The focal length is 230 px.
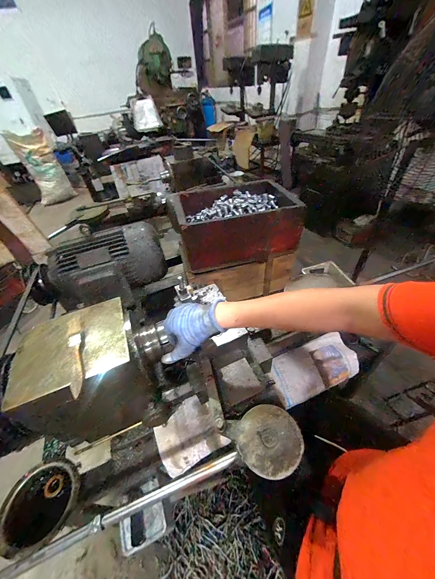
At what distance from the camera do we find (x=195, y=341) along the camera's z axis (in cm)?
37.3

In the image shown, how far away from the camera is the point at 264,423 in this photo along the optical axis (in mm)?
375

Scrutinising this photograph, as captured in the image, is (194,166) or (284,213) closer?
(284,213)

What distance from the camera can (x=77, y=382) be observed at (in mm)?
313

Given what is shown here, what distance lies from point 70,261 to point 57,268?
0.139 feet

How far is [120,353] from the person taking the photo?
0.353 metres

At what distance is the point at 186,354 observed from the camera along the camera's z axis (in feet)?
1.242

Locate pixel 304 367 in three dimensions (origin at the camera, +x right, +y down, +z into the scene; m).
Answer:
(0.225, 0.202, 0.585)

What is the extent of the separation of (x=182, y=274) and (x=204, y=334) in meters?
0.335

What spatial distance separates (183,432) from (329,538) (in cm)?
30.9

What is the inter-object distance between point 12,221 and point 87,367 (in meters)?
0.642

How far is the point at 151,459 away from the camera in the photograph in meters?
0.510

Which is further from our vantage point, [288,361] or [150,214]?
[150,214]

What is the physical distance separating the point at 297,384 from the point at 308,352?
95mm

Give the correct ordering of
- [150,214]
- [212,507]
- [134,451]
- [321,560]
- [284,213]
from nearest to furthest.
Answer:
1. [321,560]
2. [134,451]
3. [284,213]
4. [212,507]
5. [150,214]

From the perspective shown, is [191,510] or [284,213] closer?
[284,213]

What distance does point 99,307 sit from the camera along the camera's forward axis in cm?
43.1

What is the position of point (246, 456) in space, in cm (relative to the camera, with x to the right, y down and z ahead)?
(4.4, 25.8, 34.9)

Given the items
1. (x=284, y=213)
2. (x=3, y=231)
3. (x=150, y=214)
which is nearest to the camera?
(x=284, y=213)

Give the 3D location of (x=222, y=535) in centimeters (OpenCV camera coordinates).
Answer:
(1.7, 89.5, 82.3)

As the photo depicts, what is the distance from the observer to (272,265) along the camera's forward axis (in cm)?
75.0

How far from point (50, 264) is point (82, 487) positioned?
1.745 ft

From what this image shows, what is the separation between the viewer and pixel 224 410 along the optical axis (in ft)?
1.352
